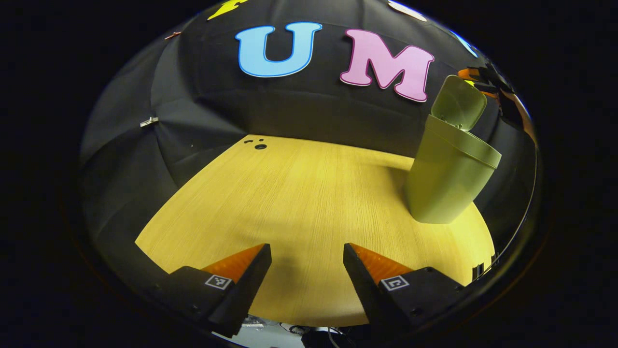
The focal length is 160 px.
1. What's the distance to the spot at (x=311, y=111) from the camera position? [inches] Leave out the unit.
22.4
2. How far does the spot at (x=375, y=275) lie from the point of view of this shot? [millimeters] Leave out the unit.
85
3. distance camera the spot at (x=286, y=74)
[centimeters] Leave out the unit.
45.0
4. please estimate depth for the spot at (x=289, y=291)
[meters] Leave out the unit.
0.197
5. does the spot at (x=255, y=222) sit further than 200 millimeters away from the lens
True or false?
true
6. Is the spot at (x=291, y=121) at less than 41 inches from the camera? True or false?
true
